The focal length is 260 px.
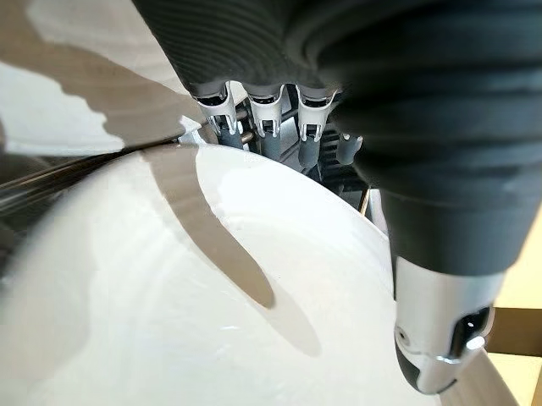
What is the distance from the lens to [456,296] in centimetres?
6.5

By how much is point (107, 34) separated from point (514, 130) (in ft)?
0.531

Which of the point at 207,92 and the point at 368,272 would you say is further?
the point at 368,272

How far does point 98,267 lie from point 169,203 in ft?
0.173

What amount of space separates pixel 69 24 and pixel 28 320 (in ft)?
0.399

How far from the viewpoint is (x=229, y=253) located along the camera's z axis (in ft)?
0.582

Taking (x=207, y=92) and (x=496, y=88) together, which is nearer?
(x=496, y=88)

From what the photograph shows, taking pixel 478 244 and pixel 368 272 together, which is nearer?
pixel 478 244

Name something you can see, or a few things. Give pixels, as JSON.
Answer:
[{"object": "plate", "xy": [169, 297]}]

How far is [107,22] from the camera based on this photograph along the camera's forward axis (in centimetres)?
12.2

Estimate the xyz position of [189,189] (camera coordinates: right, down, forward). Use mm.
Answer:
(-57, -18, 173)

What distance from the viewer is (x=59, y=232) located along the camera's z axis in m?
0.117

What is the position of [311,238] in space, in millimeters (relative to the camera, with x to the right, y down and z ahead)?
(30, 18, 229)

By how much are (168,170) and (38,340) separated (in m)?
0.102

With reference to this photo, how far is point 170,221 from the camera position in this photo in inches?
6.34

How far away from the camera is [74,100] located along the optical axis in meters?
0.130

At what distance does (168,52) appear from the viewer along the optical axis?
0.088 metres

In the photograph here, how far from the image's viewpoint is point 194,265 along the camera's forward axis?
161 mm
